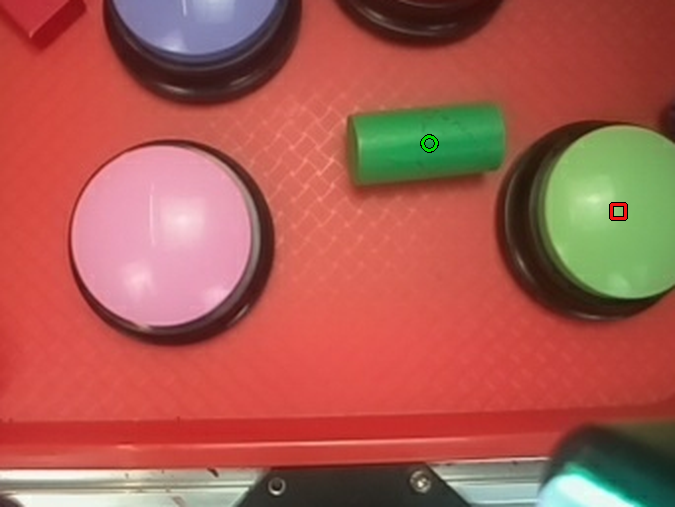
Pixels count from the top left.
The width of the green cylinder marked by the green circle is 0.03 m.
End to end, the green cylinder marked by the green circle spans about 0.06 m.
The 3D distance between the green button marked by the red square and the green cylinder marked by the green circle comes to 0.08 m.
